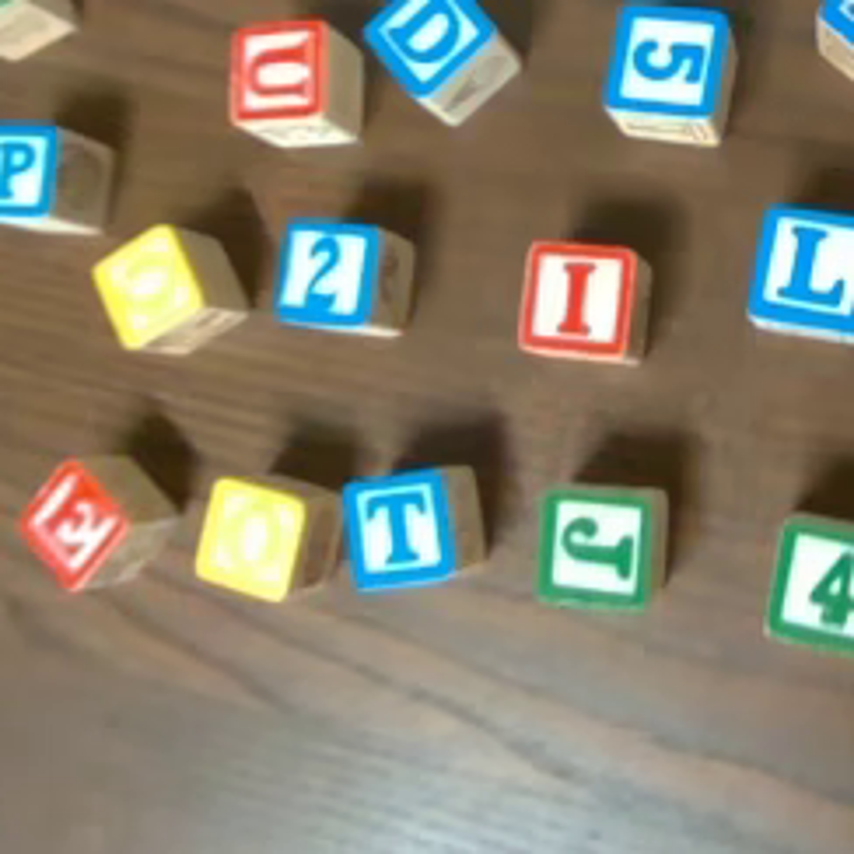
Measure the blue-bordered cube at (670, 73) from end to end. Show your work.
Actual span ≈ 3.5 cm
Endpoints: (663, 137), (678, 9)
Span in the image = √((678 - 663)² + (137 - 9)²) = 129 px
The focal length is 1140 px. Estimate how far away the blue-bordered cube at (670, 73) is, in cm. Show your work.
Depth = focal length × actual span / span in the image = 1140 × 3.5 / 129 = 30.9 cm
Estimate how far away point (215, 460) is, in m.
0.369
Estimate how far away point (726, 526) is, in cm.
32.3
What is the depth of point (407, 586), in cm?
34.7
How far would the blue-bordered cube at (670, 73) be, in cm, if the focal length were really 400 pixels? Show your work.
Depth = focal length × actual span / span in the image = 400 × 3.5 / 129 = 10.9 cm
